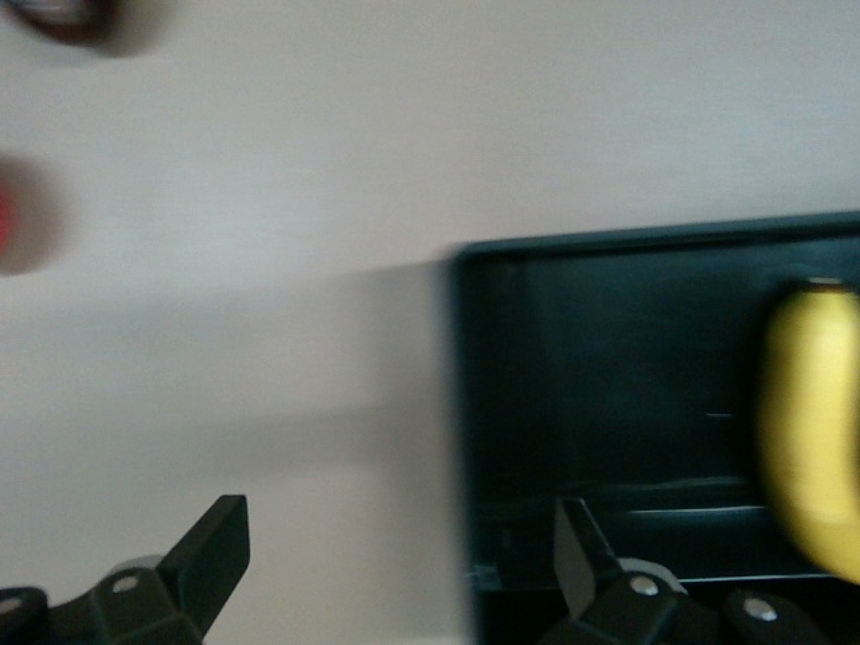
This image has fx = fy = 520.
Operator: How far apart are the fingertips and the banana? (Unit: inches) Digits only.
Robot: 9.5
